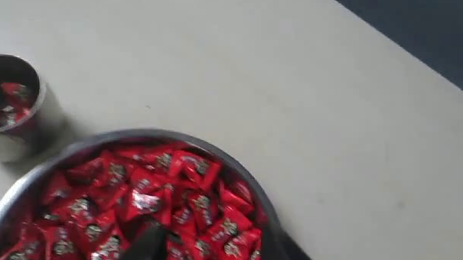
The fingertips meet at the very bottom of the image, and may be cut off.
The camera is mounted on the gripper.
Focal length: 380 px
How much does the wrist need to advance for the fingertips to be even with the cup located at (8,108)? 20.1 cm
If the end effector travels 20 cm straight along where it's pointed, does it stop short of the bowl located at (19,195)? No
With 40 cm more along my pointing direction, would I still be short of the red candies located at (203,215)? No
I need to line up with the cup located at (8,108). How far sideways? Left 16.6 cm
Relative to where the hand is now, is the bowl located at (19,195) left or right? Left
